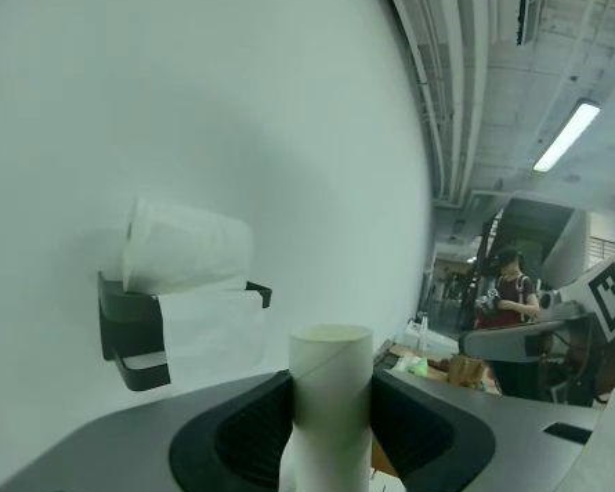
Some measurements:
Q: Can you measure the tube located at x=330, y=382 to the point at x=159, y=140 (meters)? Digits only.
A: 0.300
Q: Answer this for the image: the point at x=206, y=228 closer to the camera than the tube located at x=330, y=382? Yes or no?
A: no
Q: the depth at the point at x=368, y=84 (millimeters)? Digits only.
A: 713
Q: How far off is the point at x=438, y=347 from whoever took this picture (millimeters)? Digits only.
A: 1857
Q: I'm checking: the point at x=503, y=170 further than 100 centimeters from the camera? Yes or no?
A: yes
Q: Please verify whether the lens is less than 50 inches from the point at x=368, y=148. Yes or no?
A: yes
